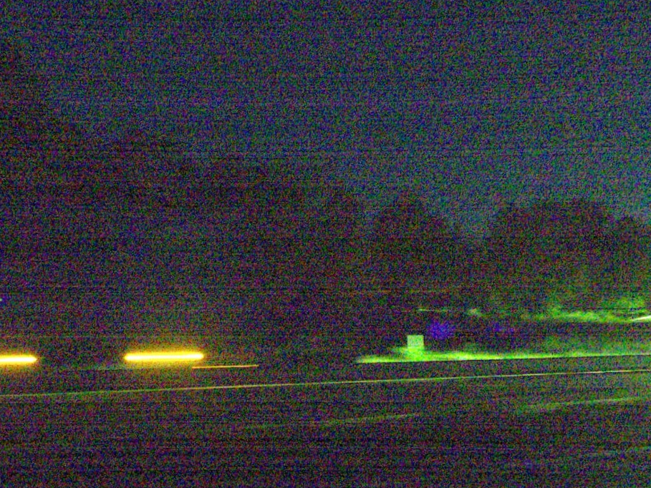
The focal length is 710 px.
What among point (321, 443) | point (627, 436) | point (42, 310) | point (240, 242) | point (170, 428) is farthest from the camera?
point (240, 242)

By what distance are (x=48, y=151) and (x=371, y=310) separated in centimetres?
3082

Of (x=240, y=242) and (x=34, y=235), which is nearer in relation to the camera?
(x=34, y=235)

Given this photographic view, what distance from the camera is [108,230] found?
45.7 ft

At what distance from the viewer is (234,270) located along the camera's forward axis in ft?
50.9

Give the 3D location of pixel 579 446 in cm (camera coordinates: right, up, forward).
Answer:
(286, -222, 815)

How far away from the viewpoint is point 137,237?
1428cm

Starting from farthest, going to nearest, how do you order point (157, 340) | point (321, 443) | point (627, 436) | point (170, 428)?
1. point (157, 340)
2. point (627, 436)
3. point (321, 443)
4. point (170, 428)

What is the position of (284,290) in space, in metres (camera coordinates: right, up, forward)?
(-0.96, -1.04, 16.24)

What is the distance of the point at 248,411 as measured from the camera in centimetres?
649

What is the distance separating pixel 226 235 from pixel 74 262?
344cm

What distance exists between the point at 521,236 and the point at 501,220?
14.5ft

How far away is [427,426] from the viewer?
8993 mm

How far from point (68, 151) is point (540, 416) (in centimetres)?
2374

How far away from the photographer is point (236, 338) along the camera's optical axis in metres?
15.4

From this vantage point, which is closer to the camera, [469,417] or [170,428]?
[170,428]

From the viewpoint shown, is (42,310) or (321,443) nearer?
(321,443)

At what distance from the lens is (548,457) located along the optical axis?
7479mm

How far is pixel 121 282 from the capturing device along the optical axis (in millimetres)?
13965

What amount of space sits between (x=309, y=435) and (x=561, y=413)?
409cm

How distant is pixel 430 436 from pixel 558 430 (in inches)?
68.0

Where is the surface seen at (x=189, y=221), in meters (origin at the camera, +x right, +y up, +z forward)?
(-2.93, 0.47, 15.00)

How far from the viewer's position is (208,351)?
1496 cm
